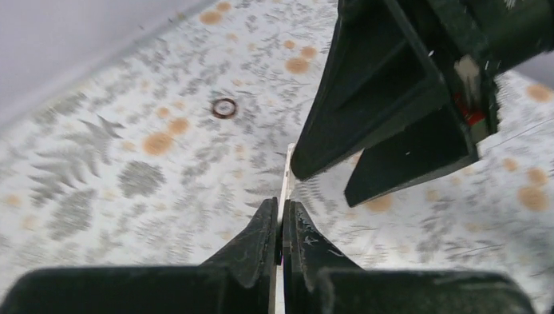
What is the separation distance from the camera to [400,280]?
3.3 cm

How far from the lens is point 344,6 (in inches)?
6.26

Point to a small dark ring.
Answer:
(224,109)

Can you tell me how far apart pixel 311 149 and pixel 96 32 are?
0.547 meters

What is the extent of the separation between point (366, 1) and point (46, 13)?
0.515 metres

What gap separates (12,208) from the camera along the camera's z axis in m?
0.446

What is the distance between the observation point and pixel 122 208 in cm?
44.5

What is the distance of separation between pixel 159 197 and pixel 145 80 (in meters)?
0.220

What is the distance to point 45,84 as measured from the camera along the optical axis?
547 mm

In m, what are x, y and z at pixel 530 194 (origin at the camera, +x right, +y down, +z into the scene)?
(0.354, 0.052, 0.459)

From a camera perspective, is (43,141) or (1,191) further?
(43,141)

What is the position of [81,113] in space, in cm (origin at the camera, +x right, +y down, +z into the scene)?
(-29.5, -6.5, 53.0)

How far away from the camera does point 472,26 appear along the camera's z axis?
5.44 inches

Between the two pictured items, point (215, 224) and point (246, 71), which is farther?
point (246, 71)

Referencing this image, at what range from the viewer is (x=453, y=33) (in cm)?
13.7

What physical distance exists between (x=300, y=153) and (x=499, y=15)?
0.107m

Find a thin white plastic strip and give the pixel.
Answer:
(286,174)

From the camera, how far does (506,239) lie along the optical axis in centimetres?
42.4

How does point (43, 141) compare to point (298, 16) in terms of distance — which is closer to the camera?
point (43, 141)
